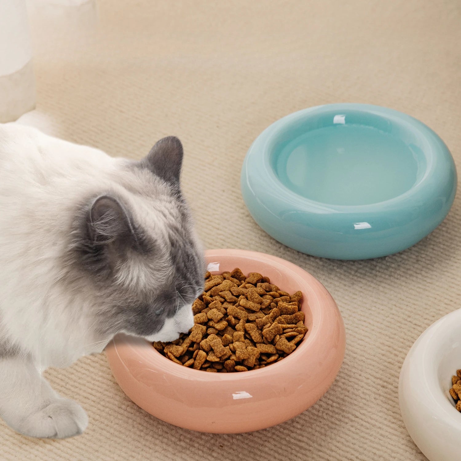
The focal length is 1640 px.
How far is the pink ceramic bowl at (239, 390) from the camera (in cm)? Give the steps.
Opposite edges: (105, 348), (345, 348)
Physical size ≈ 15.8 cm
Size in pixels = 345 − 105 = 240 px
Depth = focal length × physical size ÷ size in pixels = 1640 × 15.8 ÷ 240 = 108.0 cm
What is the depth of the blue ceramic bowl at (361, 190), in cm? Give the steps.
Opposite edges: (240, 181), (456, 181)
Physical size ≈ 16.9 cm
Size in pixels = 456 − 240 = 216 px
Depth = focal length × physical size ÷ size in pixels = 1640 × 16.9 ÷ 216 = 128.3 cm
